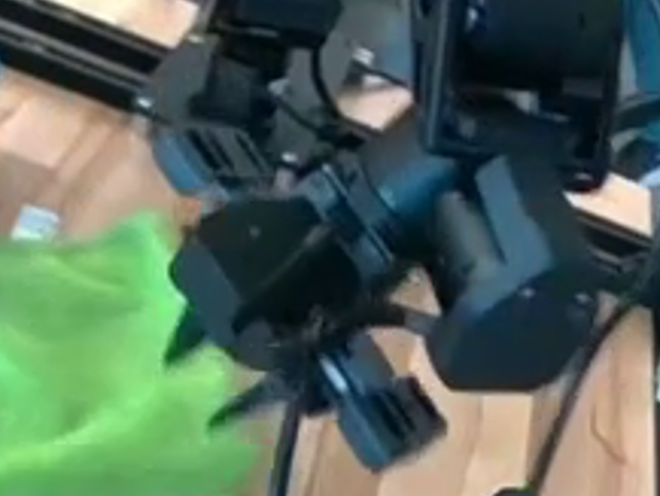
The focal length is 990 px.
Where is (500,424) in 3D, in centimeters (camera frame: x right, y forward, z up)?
(11.1, 63.8, -11.6)

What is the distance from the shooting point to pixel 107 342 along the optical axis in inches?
23.02

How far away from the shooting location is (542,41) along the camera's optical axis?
1.175ft

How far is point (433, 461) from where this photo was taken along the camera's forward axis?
0.60 meters

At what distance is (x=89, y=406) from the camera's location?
0.54 metres

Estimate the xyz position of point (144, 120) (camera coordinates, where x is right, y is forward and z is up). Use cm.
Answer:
(-13.1, 79.1, 9.2)

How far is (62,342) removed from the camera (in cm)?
57.5

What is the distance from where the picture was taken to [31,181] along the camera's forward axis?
0.71m

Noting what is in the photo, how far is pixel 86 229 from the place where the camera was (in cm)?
68.8

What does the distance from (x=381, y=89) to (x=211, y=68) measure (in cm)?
13.0

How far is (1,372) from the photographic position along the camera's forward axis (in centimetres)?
53.8

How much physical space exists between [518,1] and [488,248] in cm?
8.8

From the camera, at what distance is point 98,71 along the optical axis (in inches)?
31.67

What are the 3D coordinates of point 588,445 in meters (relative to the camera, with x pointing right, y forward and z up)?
(0.173, 0.641, -0.133)
